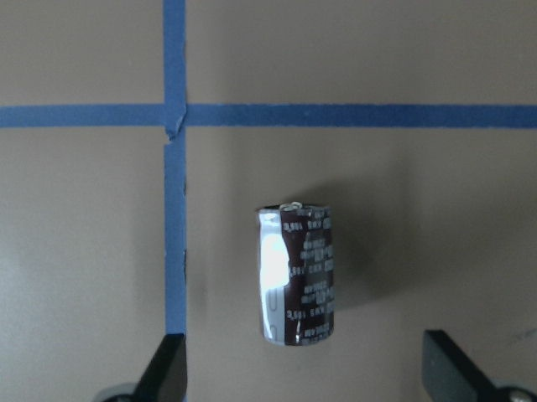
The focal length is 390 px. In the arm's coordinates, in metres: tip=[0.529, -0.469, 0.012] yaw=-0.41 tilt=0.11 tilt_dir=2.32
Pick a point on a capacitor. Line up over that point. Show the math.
Capacitor: at (295, 264)
Spot straight below the gripper: (301, 327)
Error right in the image: about -0.001 m
Error up in the image: about 0.037 m
Image right, in the arm's axes = (cos(yaw), sin(yaw)) = (cos(-0.41), sin(-0.41)) = (0.917, -0.399)
Image up, in the arm's axes = (-sin(yaw), cos(yaw)) = (0.399, 0.917)
Move = error right * image right + error up * image up = -0.001 * (0.917, -0.399) + 0.037 * (0.399, 0.917) = (0.014, 0.034) m
New position = tip + move = (0.529, -0.469) + (0.014, 0.034) = (0.543, -0.435) m
Length of the move = sqrt(0.014^2 + 0.034^2) = 0.037 m
Lined up before moving (within 0.02 m)? 0.037 >= 0.02, so no
